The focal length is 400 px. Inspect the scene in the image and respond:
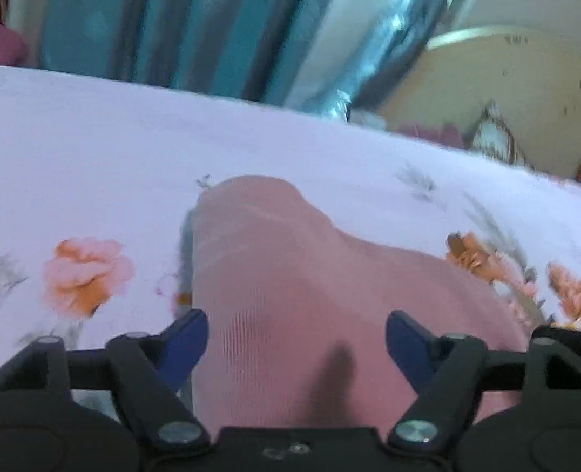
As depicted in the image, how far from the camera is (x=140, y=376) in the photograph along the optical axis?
0.078 meters

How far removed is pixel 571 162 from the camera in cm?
164.4

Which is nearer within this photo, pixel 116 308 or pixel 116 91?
pixel 116 308

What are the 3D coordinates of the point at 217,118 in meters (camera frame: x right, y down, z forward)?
(-0.076, -0.122, 0.400)

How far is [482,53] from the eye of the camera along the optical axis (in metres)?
1.245

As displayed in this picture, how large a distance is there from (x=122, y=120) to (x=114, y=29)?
870 millimetres

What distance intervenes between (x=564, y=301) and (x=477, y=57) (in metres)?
1.197

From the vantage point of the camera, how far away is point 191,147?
34.6cm

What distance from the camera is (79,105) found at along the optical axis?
1.108 ft

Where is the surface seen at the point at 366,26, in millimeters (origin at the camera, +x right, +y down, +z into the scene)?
(254, -699, 1192)

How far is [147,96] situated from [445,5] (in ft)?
3.659

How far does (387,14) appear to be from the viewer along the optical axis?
1154 millimetres

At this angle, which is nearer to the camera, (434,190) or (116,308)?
(116,308)

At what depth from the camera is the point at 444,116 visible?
1.404 meters

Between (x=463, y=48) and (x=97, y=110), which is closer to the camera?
(x=97, y=110)

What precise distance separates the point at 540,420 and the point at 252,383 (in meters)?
0.104

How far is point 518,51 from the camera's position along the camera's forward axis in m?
1.242

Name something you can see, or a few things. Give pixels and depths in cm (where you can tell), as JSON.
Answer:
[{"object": "flowered bed sheet", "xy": [12, 158], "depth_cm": 25.4}, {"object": "small pink ribbed garment", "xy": [288, 282]}]
